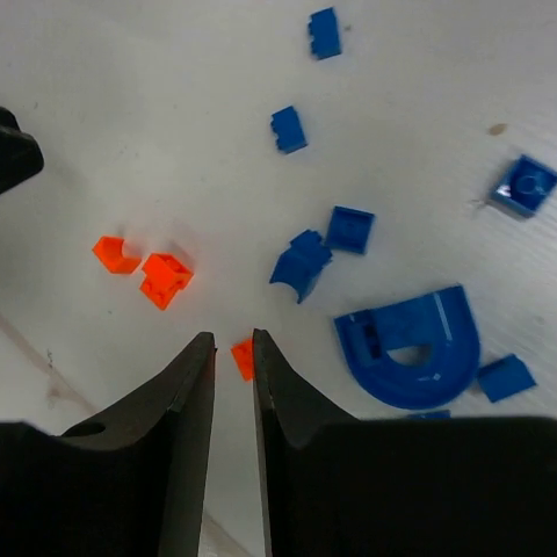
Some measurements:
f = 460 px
- To grab the orange block located at (109, 248) from the side while staying clear of the tiny blue lego located at (527, 185), approach from its right or left side, camera's view?
= left
- Sweeping across the picture rightward, which of the tiny blue lego located at (527, 185) or the small orange lego located at (168, 277) gets touched last?
= the tiny blue lego
- If the items were numbered upward starting from the bottom of the picture, which of the tiny blue lego located at (527, 185) or the small orange lego located at (168, 277) gets the larger number?
= the tiny blue lego
- From the camera's view, if a tape measure were pulled out from the gripper to reach the orange block located at (109, 248), which way would it extend, right or left?
= left
- Suppose the image is cut down the middle and the two halves trade places. Would the small orange lego located at (168, 277) then sit in the left-hand half?
= no
